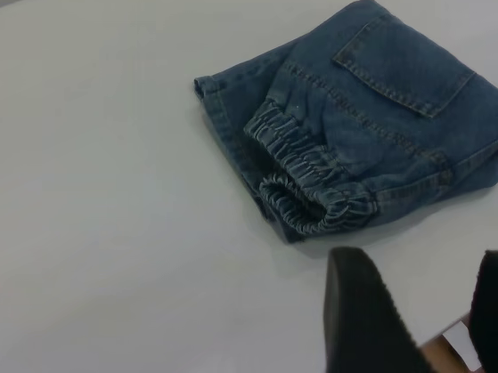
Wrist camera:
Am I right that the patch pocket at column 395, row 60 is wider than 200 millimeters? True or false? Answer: false
